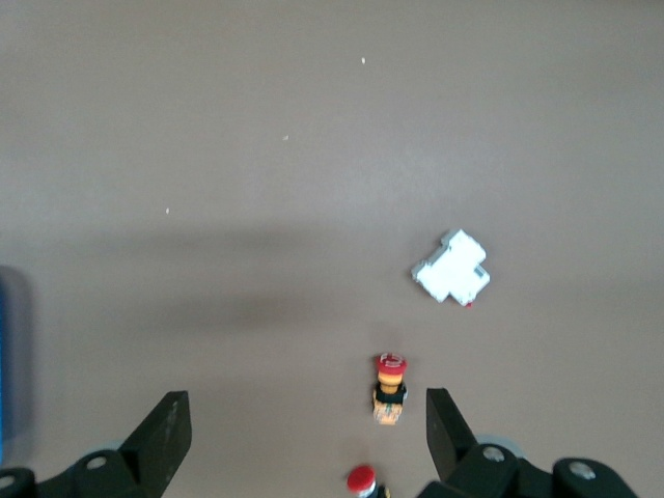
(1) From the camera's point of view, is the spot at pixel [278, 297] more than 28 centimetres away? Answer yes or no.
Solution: Yes.
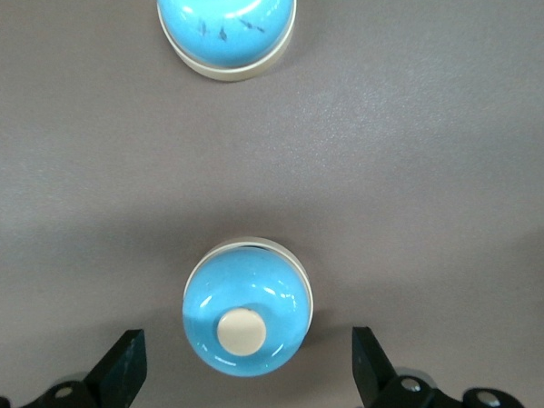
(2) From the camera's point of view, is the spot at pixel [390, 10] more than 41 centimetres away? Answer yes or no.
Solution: No.
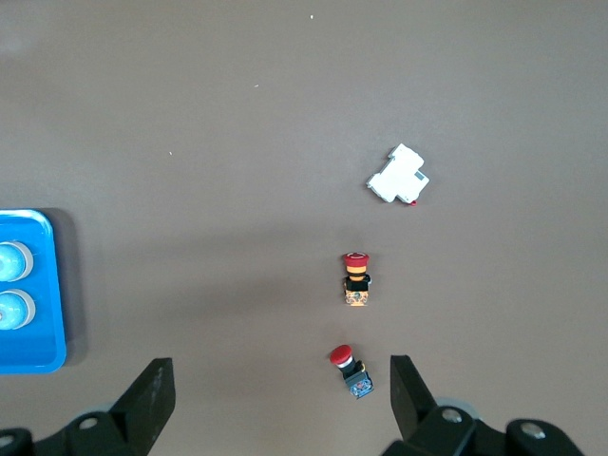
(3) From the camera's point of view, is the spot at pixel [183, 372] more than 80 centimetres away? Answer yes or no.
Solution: No.
